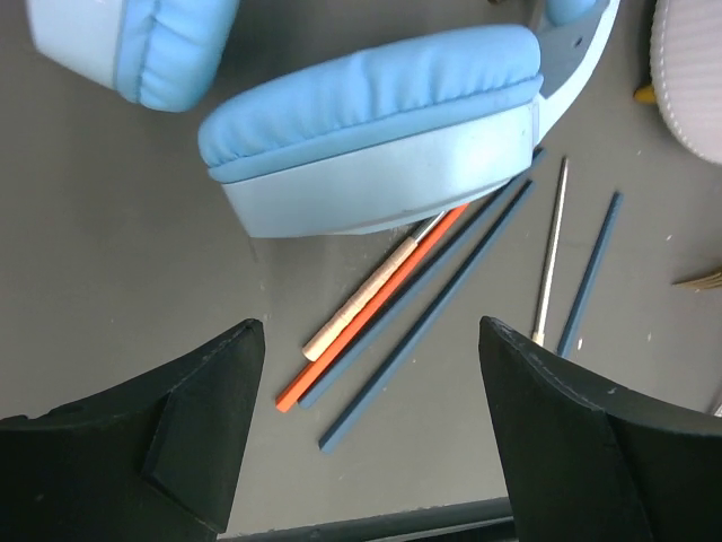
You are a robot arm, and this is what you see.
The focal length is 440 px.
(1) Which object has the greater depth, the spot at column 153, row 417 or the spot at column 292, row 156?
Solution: the spot at column 292, row 156
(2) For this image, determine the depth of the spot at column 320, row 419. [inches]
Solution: 9.6 inches
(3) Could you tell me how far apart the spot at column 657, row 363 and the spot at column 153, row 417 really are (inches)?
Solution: 13.8 inches
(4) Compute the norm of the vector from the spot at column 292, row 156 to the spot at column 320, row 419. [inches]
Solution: 6.6 inches
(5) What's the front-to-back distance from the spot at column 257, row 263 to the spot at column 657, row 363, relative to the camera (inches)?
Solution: 4.4 inches
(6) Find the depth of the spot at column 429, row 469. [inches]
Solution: 11.0 inches
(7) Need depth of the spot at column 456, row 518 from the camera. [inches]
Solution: 11.9 inches
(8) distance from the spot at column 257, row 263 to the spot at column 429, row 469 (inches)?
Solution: 6.8 inches
